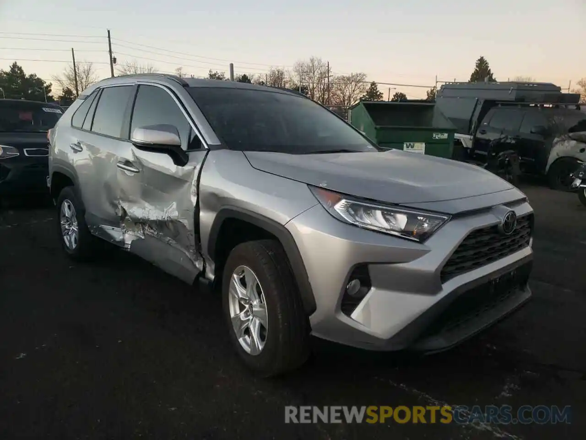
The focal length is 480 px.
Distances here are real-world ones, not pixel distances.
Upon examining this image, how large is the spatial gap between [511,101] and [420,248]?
479 inches

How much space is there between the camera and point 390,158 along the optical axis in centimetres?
326

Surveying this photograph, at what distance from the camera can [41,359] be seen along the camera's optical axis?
305cm

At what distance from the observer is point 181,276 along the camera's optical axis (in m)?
3.32

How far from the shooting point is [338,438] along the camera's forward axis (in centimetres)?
239

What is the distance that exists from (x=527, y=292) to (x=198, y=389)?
213cm

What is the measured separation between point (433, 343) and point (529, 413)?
2.54 feet

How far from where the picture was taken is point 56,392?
106 inches

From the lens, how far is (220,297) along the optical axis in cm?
409

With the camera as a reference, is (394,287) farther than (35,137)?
No

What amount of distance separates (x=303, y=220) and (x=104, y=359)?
1.68 m

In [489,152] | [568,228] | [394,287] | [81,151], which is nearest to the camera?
[394,287]

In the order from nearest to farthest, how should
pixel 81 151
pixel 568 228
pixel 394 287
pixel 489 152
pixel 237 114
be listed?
pixel 394 287 < pixel 237 114 < pixel 81 151 < pixel 568 228 < pixel 489 152

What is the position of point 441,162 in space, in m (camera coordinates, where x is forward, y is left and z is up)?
(3.29, -1.02, 0.40)

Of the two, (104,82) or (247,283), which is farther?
(104,82)

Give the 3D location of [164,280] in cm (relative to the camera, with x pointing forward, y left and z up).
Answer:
(452, 121, -57)

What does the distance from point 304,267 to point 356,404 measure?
0.88 metres

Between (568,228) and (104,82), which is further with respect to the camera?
(568,228)

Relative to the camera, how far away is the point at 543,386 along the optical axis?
112 inches

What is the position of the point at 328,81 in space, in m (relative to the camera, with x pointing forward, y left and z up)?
(49.06, -3.59, 14.18)

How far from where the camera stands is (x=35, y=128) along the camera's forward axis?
27.1 feet

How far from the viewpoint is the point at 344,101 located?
161 ft

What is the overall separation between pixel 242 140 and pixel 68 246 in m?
2.76
